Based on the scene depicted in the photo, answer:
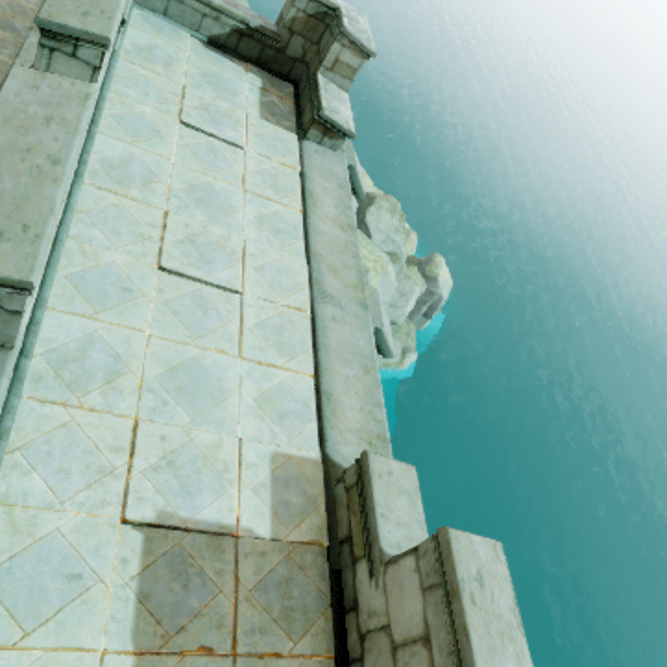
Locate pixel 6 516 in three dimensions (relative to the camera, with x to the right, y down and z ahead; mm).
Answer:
(-2207, 1228, 3965)

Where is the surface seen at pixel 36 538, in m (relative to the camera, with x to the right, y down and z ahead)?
(-2.01, 1.38, 3.98)

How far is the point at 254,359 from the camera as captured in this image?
19.3 ft

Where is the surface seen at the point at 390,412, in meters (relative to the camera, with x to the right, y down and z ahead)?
(3.95, 5.49, 41.32)

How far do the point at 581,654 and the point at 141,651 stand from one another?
5815 cm

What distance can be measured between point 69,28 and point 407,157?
70.9 metres

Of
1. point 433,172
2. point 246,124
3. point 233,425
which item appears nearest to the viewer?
point 233,425

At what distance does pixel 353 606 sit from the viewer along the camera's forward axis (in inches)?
186

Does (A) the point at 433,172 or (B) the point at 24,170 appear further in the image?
(A) the point at 433,172

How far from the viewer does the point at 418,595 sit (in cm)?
409

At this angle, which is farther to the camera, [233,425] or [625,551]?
[625,551]

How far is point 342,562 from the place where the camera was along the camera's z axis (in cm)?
500

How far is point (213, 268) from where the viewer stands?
629 centimetres

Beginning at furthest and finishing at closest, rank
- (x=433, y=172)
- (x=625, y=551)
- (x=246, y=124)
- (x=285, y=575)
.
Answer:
(x=433, y=172) > (x=625, y=551) > (x=246, y=124) > (x=285, y=575)

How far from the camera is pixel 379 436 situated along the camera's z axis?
6.08m

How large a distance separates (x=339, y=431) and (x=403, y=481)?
0.88 meters

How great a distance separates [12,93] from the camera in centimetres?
443

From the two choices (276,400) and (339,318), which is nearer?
(276,400)

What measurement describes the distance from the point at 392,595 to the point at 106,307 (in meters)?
3.43

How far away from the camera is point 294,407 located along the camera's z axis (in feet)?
19.1

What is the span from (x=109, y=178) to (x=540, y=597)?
2182 inches

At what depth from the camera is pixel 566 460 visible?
169 feet

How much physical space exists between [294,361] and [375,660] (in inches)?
113
